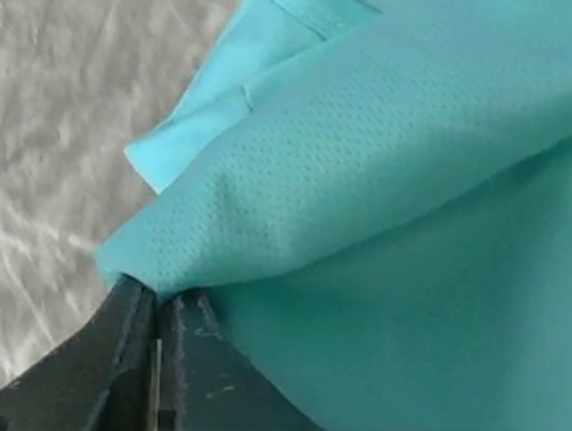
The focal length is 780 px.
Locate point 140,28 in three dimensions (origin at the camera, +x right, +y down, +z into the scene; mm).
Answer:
(-51, -66, 270)

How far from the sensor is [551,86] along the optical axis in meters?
0.142

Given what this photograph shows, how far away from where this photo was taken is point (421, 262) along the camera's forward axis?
6.35 inches

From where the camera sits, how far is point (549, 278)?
163mm

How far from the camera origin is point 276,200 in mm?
135

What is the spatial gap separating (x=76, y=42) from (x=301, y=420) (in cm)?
22.9

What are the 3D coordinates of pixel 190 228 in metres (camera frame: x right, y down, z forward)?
(-0.016, 0.002, 0.131)

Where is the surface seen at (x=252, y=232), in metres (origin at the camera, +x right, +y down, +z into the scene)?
(-0.006, 0.003, 0.135)

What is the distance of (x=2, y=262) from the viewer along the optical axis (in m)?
0.275

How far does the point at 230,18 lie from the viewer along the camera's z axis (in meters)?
0.257

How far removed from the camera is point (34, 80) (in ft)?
0.930

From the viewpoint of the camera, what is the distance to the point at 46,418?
7.7cm

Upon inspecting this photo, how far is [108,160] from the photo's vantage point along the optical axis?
10.44 inches

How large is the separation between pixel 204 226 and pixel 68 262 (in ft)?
0.484

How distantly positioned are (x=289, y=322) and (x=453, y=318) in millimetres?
34
